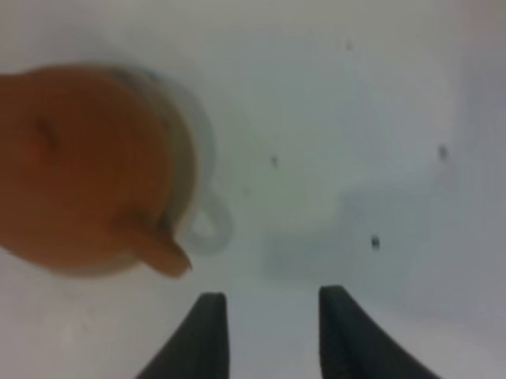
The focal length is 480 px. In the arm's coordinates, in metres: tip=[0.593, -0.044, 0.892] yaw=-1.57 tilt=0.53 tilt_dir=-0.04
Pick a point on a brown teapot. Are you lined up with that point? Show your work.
Brown teapot: pixel (84, 154)
Where the gripper would land: (244, 280)
Error right in the image: about -0.068 m
Error up in the image: about 0.054 m
Image right, in the arm's axes = (cos(yaw), sin(yaw)) = (cos(-1.57), sin(-1.57)) = (0.001, -1.000)
Image up, in the arm's axes = (-sin(yaw), cos(yaw)) = (1.000, 0.001)
Move = error right * image right + error up * image up = -0.068 * (0.001, -1.000) + 0.054 * (1.000, 0.001) = (0.054, 0.068) m
New position = tip + move = (0.593, -0.044) + (0.054, 0.068) = (0.647, 0.024) m
Distance to move = sqrt(0.054^2 + 0.068^2) = 0.087 m
Lined up (within 0.02 m)? 0.087 >= 0.02, so no
